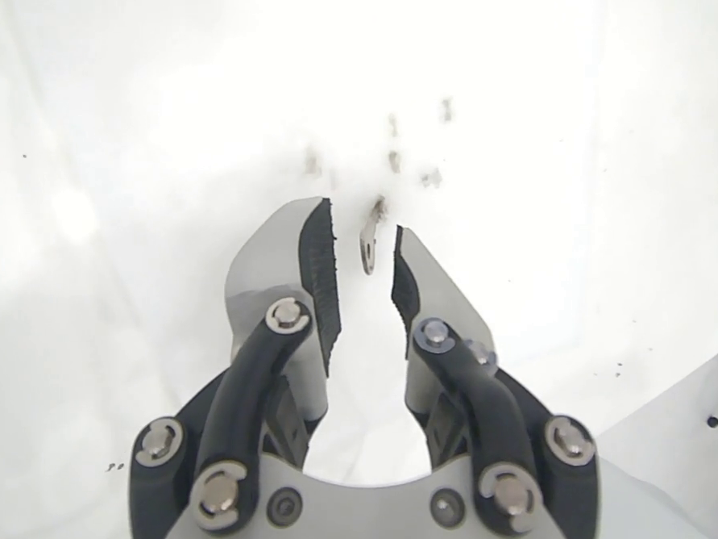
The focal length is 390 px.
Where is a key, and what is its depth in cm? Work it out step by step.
Pixel: (371, 249)
Edges: (363, 270), (375, 203)
Apparent size = √((375 - 363)² + (270 - 203)²) = 68 px
Actual size ≈ 2.8 cm
Depth = focal length · actual size / apparent size = 390 · 2.8 / 68 = 16.1 cm
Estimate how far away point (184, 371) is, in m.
0.146
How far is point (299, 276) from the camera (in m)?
0.101
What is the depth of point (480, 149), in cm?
16.2
